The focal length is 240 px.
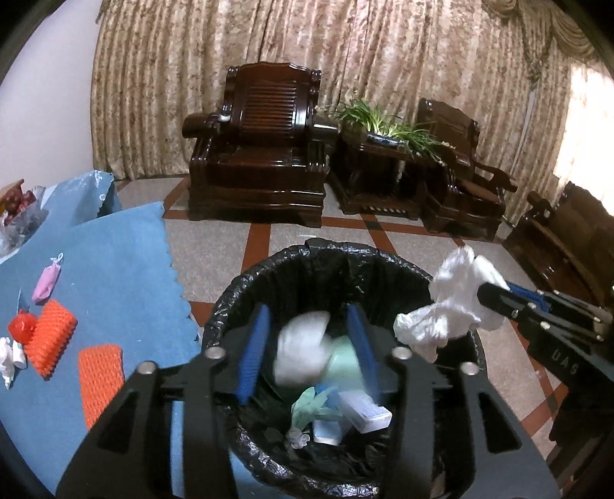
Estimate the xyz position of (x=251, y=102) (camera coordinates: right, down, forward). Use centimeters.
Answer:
(-41.9, -110.3, 144.9)

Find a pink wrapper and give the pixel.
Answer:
[46,282]

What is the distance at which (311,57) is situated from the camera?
1406 millimetres

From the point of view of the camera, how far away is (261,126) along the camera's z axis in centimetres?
152.9

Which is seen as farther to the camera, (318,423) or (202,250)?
(202,250)

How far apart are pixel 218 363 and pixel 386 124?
1.736m

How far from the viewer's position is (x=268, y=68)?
1.339 metres

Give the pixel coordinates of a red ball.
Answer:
[21, 326]

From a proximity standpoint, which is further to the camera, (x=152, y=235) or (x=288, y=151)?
(x=288, y=151)

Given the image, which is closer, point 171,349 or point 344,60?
point 171,349

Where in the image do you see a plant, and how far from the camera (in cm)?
[384, 123], 141.6 cm

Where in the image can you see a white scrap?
[10,357]

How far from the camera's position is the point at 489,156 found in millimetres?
1947

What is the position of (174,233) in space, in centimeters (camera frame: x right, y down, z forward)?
(-76.5, -11.0, 119.3)

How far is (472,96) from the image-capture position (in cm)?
156.9

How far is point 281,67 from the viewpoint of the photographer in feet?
4.428

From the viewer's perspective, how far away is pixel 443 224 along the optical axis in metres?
1.529

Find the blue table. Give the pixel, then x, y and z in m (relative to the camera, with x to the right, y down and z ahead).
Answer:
(115, 268), at (-0.318, 0.027, 0.293)

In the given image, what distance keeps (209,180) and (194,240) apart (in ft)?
1.108

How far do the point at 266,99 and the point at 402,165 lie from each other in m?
1.351

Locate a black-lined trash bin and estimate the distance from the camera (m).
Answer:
[246,292], 0.271 m

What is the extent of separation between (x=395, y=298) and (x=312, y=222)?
1.054 metres

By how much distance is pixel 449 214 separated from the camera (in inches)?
57.94
